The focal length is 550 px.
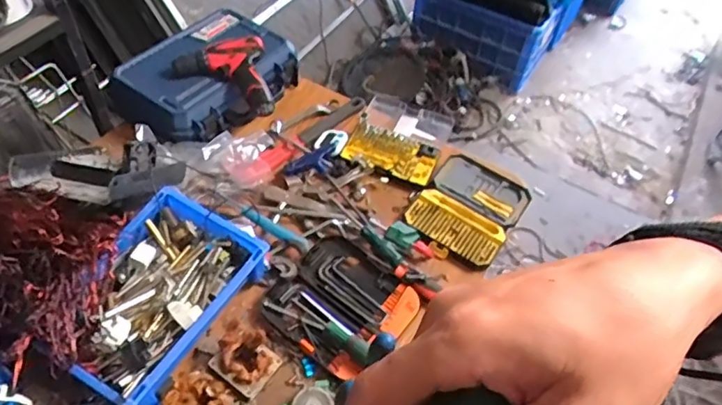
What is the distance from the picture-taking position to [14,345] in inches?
28.78

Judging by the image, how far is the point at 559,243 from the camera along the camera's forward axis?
2045mm

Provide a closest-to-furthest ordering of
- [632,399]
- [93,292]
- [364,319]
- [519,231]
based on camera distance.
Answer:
[632,399] → [93,292] → [364,319] → [519,231]

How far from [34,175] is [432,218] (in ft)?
2.331

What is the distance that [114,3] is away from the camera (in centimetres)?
188.4

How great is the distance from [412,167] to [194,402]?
629mm

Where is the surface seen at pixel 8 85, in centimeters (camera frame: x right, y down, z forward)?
(-86.9, -28.8, 136.2)

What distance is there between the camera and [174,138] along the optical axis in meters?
1.098

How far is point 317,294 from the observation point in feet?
3.104

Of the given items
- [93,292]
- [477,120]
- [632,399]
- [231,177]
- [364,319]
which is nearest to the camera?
[632,399]

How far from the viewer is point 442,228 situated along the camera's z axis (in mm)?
1073

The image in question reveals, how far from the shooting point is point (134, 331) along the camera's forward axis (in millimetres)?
800

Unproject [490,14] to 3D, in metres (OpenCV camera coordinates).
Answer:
(0.608, -0.887, 2.597)

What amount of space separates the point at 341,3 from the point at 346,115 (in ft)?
4.703

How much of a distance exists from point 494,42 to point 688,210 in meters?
1.211

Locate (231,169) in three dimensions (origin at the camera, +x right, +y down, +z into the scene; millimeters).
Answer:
(-255, -65, 1082)

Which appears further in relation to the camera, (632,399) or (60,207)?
(60,207)

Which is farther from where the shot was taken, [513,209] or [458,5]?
[458,5]

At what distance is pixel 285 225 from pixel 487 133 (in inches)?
68.96

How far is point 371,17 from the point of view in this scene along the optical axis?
277.7cm

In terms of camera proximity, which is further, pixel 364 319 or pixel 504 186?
pixel 504 186

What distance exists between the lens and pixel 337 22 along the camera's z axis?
2.508 m

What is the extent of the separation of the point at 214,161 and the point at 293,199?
6.87 inches
